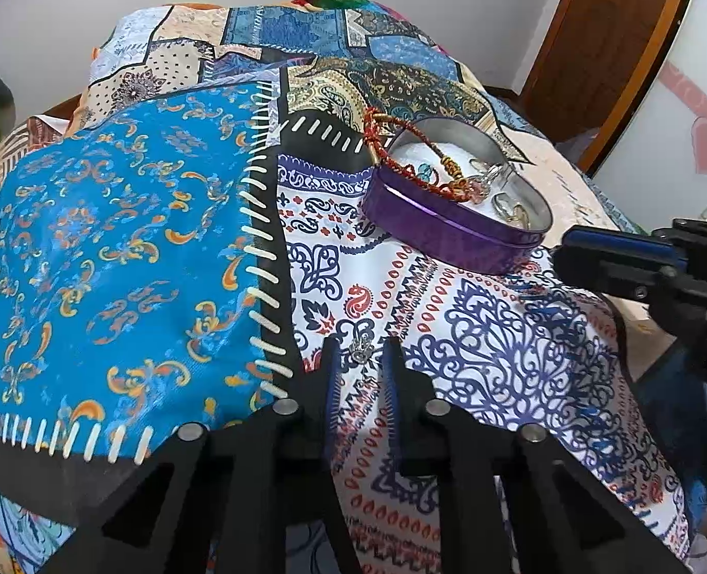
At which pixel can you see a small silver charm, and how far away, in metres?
(358, 353), 0.136 metres

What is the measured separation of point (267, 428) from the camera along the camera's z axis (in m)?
0.07

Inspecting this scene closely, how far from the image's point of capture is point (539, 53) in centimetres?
135.1

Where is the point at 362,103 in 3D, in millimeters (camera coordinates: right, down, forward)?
(6, -134, 203)

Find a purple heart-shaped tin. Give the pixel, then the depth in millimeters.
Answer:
(445, 239), 142 millimeters

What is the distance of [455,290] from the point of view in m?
0.14

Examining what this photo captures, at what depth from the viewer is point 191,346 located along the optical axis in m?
0.10

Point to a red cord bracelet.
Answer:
[412, 171]

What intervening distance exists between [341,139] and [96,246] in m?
0.16

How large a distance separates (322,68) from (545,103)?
6.835 feet

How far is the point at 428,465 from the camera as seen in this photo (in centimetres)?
6.7

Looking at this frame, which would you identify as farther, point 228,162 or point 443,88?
point 443,88

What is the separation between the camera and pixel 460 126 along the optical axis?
18.0 centimetres

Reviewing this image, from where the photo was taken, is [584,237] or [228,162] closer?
[584,237]

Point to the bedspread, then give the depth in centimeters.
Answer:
(120,266), 11.2 centimeters

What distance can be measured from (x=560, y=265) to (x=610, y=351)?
2.87 inches

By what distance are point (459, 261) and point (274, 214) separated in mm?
93

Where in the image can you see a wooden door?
[612,21]

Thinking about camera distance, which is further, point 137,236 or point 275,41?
point 275,41

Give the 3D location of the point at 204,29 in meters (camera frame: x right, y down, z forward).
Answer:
(-0.285, -0.473, 0.386)

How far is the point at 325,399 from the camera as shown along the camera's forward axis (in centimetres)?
8.5

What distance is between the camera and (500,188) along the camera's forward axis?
0.539 ft
